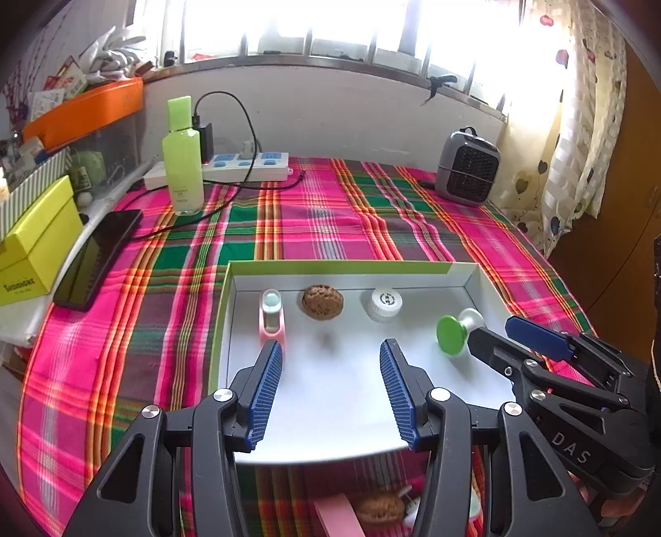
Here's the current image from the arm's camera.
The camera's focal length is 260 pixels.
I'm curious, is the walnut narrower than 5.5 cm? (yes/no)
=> Yes
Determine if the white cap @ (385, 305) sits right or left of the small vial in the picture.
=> right
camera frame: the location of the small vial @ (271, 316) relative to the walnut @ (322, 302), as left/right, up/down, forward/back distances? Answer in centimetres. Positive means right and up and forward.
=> (-3.6, -1.0, -1.2)
